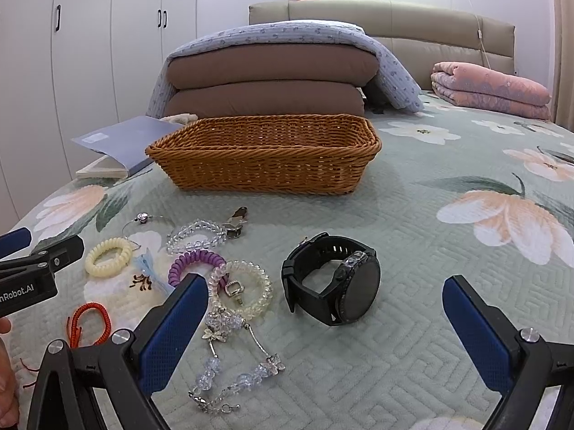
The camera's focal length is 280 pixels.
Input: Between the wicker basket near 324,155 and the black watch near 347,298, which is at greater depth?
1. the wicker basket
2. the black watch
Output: 1
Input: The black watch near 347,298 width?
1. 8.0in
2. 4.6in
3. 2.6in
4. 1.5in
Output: 3
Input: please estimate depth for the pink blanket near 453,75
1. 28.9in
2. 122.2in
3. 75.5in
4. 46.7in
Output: 4
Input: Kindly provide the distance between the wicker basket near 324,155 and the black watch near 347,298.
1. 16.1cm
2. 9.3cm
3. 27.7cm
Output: 1
